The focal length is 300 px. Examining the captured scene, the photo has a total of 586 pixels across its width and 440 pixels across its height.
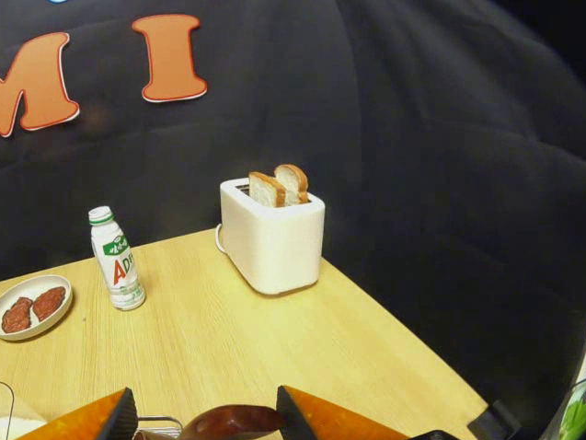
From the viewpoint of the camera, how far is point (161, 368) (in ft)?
0.926

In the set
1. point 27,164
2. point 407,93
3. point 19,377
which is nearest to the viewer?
point 19,377

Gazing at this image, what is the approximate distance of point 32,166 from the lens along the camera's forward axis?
1.477ft

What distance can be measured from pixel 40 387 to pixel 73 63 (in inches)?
27.59

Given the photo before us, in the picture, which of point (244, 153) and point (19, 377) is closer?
point (19, 377)

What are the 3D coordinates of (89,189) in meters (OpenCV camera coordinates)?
(-0.439, -0.096, 0.539)

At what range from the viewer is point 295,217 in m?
0.368

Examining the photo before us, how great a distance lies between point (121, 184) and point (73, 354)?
0.437 m

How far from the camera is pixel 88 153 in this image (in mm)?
512

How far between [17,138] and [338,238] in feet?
3.011

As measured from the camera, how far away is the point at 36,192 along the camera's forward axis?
18.63 inches

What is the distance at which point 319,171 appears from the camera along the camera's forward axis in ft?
2.670

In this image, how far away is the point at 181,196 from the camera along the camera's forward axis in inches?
25.79

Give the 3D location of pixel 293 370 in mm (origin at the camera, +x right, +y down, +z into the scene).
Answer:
(10, 191, 297)

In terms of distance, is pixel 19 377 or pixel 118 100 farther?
pixel 118 100

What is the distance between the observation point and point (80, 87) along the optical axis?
451 millimetres

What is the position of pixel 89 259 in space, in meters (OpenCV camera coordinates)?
(-0.456, 0.090, 0.545)

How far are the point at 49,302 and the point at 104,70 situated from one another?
1.841ft

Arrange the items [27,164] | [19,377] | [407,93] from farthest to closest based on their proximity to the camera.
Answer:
[407,93] > [27,164] > [19,377]

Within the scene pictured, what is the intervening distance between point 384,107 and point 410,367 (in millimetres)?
722

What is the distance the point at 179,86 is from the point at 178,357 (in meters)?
0.606

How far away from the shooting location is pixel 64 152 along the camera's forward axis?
1.582 ft

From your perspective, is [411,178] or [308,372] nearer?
[308,372]
